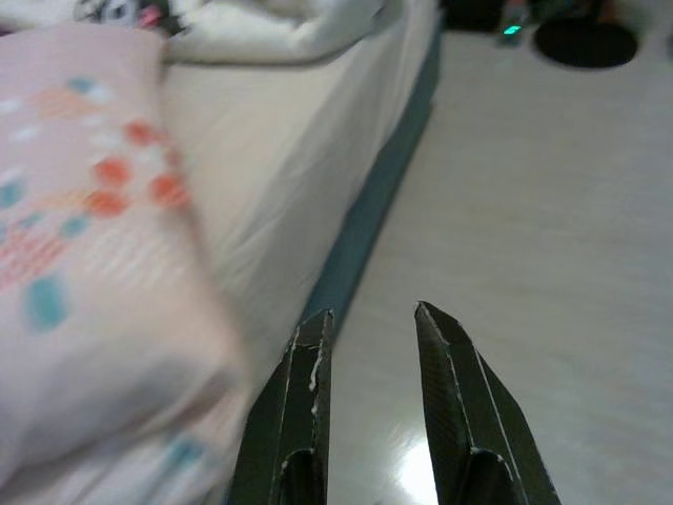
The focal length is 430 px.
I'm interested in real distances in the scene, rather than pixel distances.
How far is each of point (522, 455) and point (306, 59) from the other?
2.000 feet

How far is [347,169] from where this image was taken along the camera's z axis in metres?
0.587

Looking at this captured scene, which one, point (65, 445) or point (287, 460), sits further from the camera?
point (65, 445)

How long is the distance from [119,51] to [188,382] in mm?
462

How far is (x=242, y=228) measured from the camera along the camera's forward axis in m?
0.443

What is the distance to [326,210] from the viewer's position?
557 millimetres

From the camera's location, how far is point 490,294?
0.873m

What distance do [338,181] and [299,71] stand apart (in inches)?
6.78

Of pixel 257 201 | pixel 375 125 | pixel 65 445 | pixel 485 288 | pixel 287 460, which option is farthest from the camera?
pixel 485 288

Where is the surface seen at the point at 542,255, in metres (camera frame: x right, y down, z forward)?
(0.422, 0.008, 0.906)

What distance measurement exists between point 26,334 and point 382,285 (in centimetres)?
70.6

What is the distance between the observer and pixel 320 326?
9.8 cm

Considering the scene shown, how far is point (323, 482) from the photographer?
2.94 inches

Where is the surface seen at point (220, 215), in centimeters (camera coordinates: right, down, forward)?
(-12.5, -3.7, 44.8)

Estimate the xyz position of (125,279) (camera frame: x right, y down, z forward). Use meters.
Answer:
(-0.147, 0.019, 0.294)

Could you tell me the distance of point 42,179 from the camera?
1.105ft

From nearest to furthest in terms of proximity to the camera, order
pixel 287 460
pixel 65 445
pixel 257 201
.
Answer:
pixel 287 460 → pixel 65 445 → pixel 257 201

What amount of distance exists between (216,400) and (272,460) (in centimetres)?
23.9

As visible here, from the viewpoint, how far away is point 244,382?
1.026ft

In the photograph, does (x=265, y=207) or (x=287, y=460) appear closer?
(x=287, y=460)

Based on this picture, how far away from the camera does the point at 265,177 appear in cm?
47.9

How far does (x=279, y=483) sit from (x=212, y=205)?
0.421 m

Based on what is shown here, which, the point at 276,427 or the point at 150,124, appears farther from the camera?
the point at 150,124
